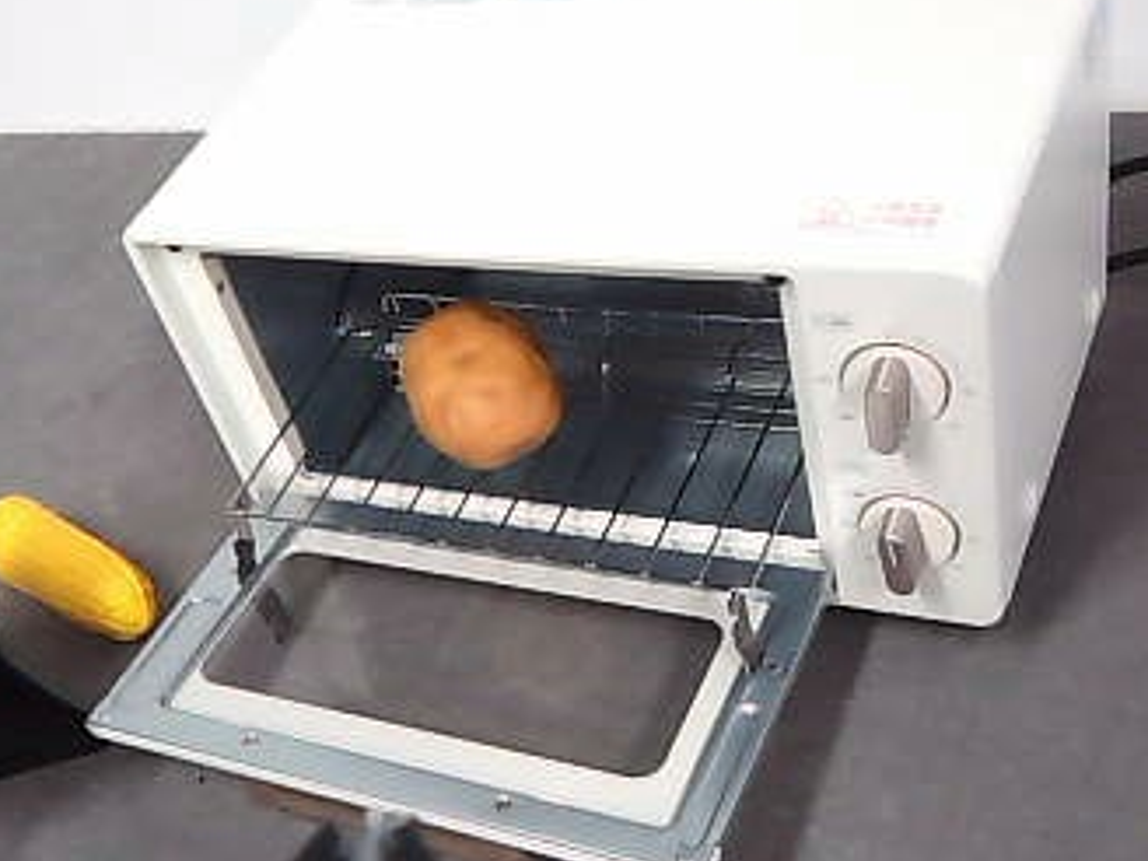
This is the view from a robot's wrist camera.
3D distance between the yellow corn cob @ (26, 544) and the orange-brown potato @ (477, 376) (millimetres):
288
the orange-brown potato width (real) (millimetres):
62
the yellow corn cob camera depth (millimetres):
818
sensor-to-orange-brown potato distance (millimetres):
650
